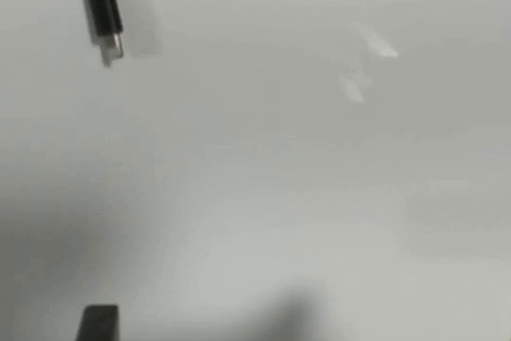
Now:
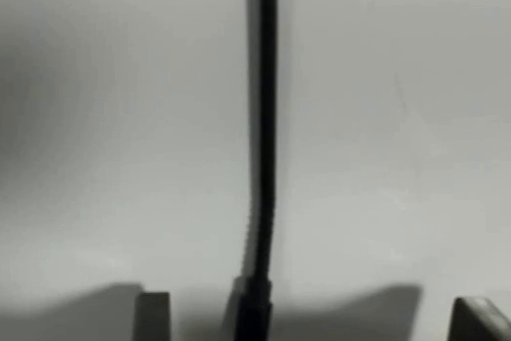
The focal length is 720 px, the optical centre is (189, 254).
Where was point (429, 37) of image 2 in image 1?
out of view
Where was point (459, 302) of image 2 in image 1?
moved
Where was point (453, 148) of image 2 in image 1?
out of view
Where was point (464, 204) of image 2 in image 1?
out of view
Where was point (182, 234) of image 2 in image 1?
out of view
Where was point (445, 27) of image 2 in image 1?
out of view
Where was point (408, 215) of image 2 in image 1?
out of view
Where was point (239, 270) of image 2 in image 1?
out of view
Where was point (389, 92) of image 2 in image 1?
out of view
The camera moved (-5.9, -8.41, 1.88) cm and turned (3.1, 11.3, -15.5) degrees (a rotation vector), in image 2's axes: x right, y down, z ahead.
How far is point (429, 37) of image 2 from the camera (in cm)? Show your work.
Same point in image 1: out of view, so can't triangulate
Depth by eye ~ 15.4 cm
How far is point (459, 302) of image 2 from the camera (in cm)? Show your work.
Same point in image 1: it moved, so can't triangulate
Depth by eye ~ 16.2 cm
